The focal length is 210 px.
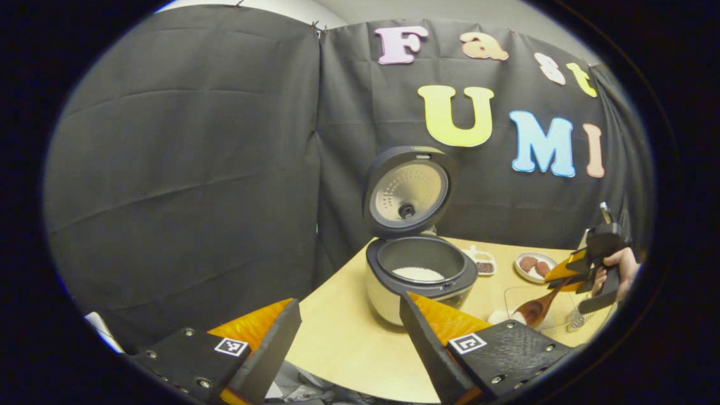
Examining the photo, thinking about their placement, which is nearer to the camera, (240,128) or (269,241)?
(240,128)

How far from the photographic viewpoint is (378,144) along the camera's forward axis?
1021 mm

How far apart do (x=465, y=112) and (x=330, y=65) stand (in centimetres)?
83.9

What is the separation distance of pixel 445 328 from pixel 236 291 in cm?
95.8

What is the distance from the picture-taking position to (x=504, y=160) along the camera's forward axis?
76.1 cm

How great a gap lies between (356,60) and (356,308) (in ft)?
4.455

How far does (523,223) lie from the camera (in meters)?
0.771

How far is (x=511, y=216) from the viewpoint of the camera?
2.617 ft

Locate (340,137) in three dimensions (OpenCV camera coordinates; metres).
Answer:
(-0.108, -0.412, 1.091)

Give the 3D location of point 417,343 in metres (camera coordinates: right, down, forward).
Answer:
(0.036, 0.095, 0.092)

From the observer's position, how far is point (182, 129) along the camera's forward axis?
0.486m

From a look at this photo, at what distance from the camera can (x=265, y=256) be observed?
2.839ft

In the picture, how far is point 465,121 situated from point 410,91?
1.066 feet

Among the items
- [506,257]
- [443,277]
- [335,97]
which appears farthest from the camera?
[335,97]

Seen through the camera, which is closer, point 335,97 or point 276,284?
point 276,284

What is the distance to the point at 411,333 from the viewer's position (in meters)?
0.106

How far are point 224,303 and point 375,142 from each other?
3.833 feet

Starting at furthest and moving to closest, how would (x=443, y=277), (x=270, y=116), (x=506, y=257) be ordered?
(x=270, y=116)
(x=506, y=257)
(x=443, y=277)

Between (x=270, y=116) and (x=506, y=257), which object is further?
(x=270, y=116)

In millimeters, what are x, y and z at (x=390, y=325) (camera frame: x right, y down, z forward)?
(81, 352, 429)

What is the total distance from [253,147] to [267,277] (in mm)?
703

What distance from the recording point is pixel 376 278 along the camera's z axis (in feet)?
1.376

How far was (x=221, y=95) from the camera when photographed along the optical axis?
0.583 m
